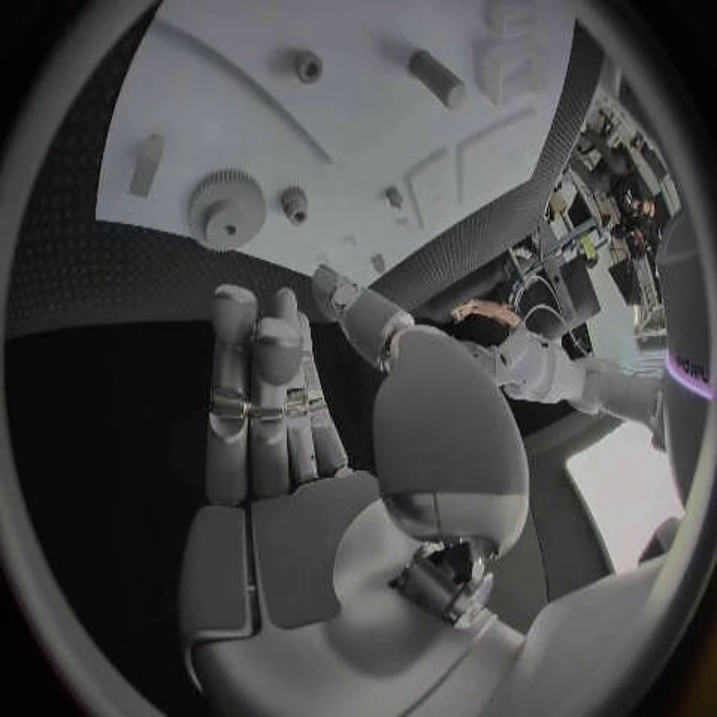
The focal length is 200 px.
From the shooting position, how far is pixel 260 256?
0.19 meters

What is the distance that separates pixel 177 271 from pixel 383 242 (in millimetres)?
258

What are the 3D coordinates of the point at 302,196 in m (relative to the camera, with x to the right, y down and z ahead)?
(-0.042, -0.108, 0.145)

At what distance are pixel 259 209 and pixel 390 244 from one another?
205mm

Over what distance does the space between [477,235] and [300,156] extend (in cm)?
40.8

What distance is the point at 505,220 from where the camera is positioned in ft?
1.10

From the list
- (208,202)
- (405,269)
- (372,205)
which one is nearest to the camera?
(208,202)

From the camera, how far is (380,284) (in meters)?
0.41

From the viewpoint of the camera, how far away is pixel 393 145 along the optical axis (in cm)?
13.2

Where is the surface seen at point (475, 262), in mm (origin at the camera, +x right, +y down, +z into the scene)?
(381, -240, 532)

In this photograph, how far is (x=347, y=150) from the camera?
121mm

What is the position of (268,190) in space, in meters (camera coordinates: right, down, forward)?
(-0.067, -0.106, 0.129)

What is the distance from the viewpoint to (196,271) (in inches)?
6.27

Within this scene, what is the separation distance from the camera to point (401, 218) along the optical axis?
235 mm

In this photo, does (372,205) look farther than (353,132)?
Yes

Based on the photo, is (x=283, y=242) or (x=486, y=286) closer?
(x=283, y=242)

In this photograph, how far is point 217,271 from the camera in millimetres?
176

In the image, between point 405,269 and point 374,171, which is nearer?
point 374,171

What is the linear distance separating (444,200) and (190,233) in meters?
0.28

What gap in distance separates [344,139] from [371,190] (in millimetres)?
71

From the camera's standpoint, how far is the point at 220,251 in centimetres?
15.9

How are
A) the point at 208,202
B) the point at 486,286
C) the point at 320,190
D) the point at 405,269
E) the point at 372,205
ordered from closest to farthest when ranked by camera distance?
the point at 208,202
the point at 320,190
the point at 372,205
the point at 405,269
the point at 486,286

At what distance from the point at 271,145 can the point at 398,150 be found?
0.350 feet
